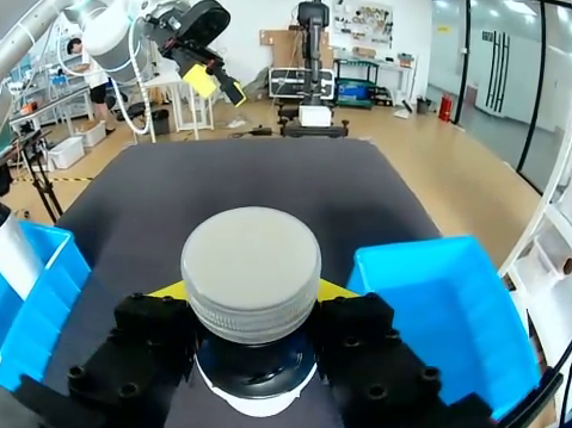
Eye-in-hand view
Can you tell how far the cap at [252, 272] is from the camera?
7.0 cm.
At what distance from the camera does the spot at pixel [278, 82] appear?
327.8 cm.
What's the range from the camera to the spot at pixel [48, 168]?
186.7 cm.
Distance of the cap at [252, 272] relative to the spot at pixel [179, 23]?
38.0 cm.
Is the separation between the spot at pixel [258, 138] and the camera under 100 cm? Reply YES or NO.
YES.
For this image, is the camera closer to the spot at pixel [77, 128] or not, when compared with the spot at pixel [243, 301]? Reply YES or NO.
NO.
